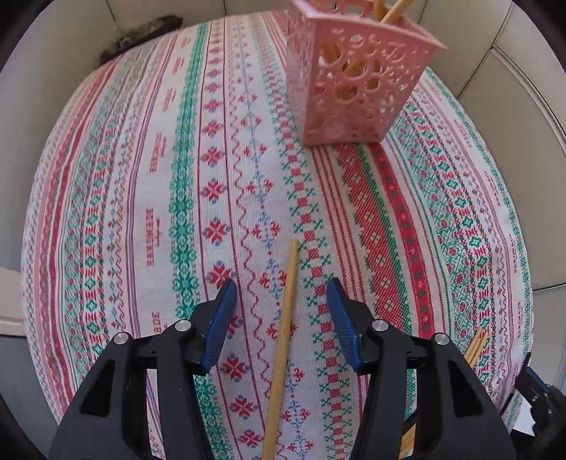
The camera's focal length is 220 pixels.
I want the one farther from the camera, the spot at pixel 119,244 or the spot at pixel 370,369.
The spot at pixel 119,244

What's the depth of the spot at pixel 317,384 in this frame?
104 mm

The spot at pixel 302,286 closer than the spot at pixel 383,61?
No

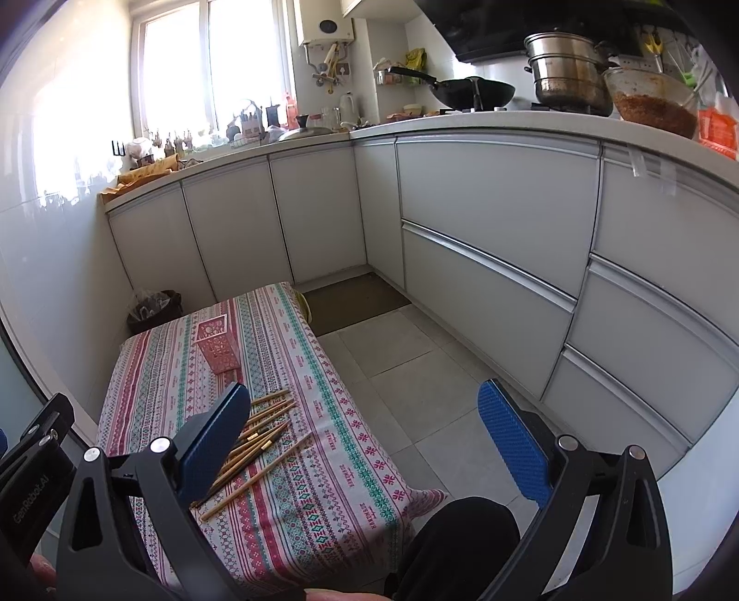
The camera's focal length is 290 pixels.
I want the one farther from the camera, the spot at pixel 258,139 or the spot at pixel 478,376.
The spot at pixel 258,139

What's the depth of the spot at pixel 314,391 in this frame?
501 mm

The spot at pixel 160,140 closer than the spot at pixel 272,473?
No

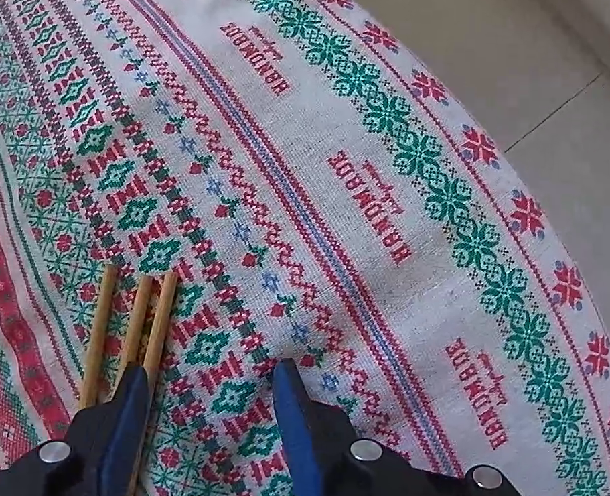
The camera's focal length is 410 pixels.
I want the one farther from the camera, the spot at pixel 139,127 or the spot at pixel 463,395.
The spot at pixel 139,127

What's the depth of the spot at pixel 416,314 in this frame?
123 mm

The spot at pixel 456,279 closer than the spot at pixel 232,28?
Yes

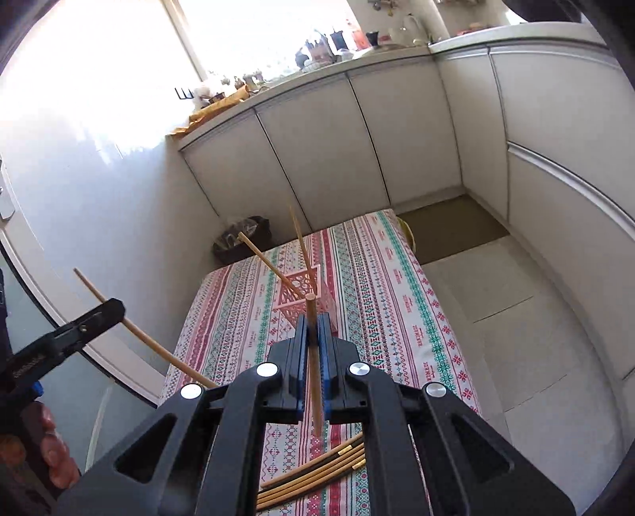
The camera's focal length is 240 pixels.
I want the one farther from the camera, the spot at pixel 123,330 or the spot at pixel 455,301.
The spot at pixel 455,301

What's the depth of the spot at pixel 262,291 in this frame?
583 mm

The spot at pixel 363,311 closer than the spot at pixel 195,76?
Yes

